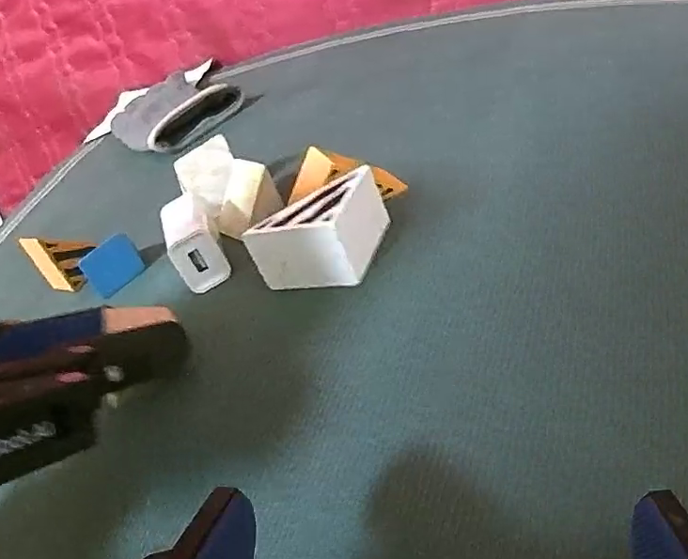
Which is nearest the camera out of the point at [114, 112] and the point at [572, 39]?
The point at [572, 39]
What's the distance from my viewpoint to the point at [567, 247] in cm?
About 20.0 cm
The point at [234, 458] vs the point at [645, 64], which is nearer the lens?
The point at [234, 458]
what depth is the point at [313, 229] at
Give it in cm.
About 21.2 cm
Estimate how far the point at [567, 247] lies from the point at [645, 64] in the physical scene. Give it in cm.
About 18.9 cm
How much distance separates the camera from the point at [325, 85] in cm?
About 43.7 cm
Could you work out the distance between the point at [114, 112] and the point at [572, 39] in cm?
About 51.7 cm
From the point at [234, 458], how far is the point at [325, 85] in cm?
About 33.2 cm
